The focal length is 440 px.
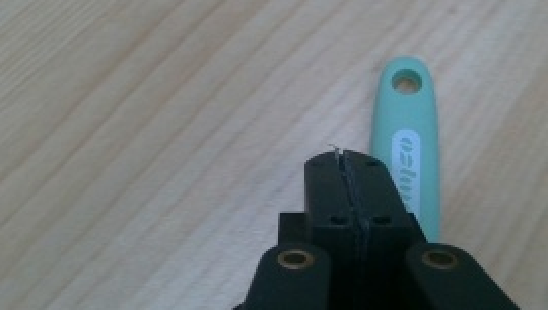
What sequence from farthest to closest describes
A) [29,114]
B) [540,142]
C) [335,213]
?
[29,114] → [540,142] → [335,213]

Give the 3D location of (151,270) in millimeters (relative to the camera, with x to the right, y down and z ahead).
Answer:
(-32, 30, 117)

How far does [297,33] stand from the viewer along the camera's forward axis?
13.2 cm

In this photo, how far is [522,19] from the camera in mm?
124

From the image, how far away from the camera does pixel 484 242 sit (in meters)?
0.107

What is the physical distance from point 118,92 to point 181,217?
0.145 feet

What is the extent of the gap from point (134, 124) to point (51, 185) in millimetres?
29

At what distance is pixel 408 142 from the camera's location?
0.094m

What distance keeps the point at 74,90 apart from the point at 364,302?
107mm

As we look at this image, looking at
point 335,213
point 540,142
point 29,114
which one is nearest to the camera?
point 335,213

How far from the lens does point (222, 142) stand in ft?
0.410

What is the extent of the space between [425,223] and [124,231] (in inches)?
3.10

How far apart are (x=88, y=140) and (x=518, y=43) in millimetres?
127

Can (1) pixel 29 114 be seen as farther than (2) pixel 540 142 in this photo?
Yes

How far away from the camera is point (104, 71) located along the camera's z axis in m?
0.137

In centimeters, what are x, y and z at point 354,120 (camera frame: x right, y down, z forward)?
(2.2, -1.0, 12.2)

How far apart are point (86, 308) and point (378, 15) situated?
115mm

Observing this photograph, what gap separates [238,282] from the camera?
113 millimetres

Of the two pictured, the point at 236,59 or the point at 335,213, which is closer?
the point at 335,213

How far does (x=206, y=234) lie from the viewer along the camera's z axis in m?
0.118

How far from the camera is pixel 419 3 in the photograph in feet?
0.426

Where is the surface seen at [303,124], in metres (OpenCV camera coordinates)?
(0.008, -0.008, 0.123)

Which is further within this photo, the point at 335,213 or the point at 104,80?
the point at 104,80
